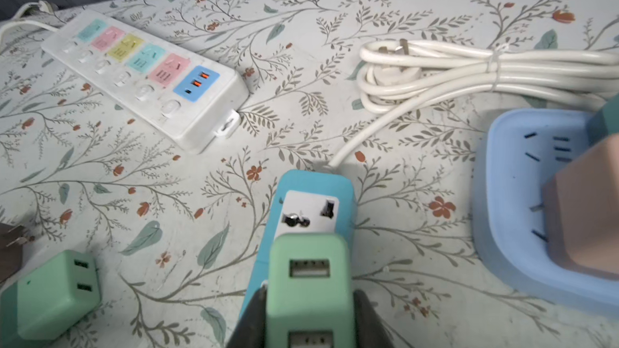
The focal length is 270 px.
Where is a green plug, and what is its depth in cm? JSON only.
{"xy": [310, 347], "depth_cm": 7.3}
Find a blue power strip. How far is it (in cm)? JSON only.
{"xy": [313, 182], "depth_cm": 16.7}
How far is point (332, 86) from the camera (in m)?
0.247
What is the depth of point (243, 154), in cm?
22.8
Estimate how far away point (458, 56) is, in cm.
20.3
